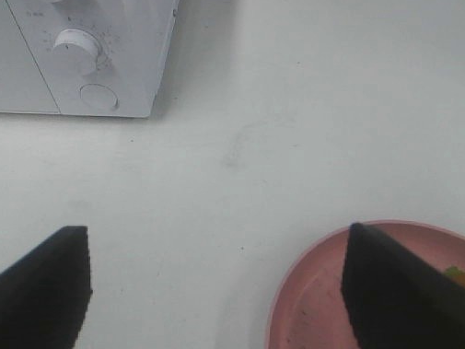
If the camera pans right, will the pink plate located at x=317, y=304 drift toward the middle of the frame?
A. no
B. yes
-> B
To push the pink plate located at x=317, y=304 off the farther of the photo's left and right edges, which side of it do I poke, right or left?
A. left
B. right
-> B
